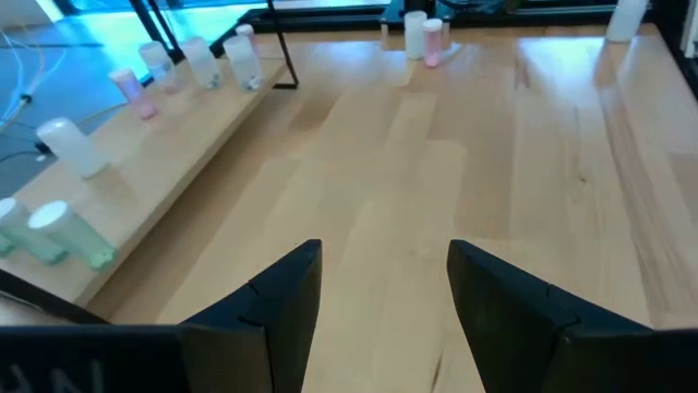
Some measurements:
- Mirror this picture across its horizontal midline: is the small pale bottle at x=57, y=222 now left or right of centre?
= left
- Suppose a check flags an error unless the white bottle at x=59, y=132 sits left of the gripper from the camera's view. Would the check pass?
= yes
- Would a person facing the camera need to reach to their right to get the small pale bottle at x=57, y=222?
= yes
